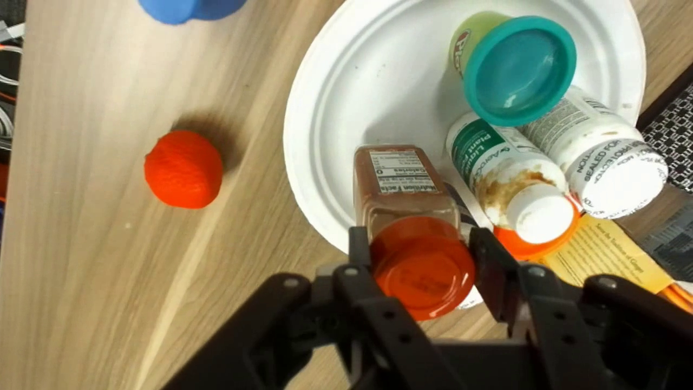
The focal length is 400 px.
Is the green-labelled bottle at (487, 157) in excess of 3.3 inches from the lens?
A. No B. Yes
B
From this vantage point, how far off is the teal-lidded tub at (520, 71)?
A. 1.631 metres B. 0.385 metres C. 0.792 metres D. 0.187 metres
D
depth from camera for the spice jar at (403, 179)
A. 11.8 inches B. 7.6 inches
B
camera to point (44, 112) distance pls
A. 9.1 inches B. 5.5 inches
A
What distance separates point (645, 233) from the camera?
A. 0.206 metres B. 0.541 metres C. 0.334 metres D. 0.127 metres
C
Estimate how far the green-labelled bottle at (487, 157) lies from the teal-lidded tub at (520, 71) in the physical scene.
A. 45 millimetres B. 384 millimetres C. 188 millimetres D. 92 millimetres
A
